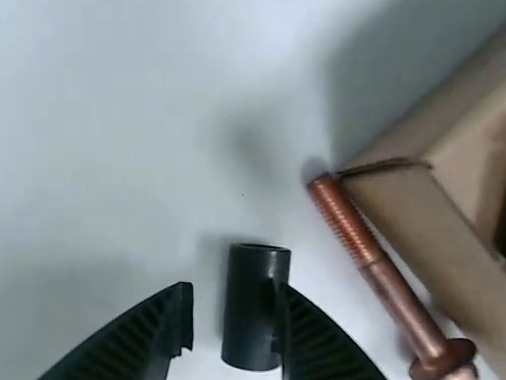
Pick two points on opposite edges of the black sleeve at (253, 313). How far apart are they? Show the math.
Real span ≈ 3.5 cm
Edges: (248, 369), (260, 244)
Span in the image = √((260 - 248)² + (369 - 244)²) = 126 px
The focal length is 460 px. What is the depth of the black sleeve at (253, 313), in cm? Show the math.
Depth = focal length × real span / span in the image = 460 × 3.5 / 126 = 12.8 cm
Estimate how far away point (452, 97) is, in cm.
11.2
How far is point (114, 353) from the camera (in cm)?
10.2
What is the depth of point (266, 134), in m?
0.138
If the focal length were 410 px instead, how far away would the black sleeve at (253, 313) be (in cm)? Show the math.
Depth = focal length × real span / span in the image = 410 × 3.5 / 126 = 11.4 cm
